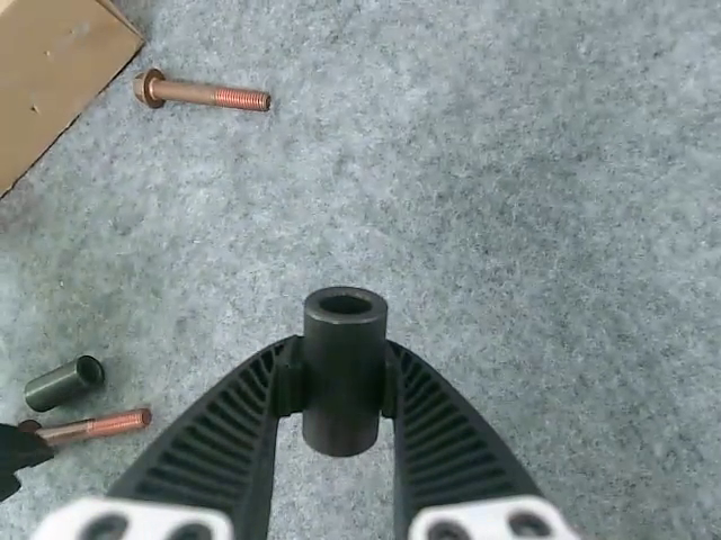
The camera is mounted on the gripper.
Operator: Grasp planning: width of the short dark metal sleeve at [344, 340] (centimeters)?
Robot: 1.9 cm or so.
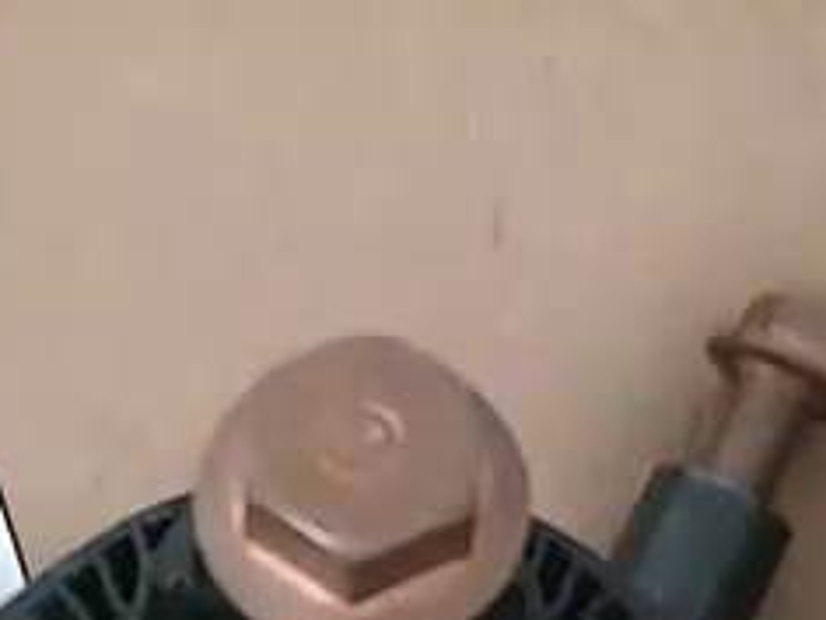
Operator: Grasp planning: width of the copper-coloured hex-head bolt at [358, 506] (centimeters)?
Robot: 2.2 cm or so.
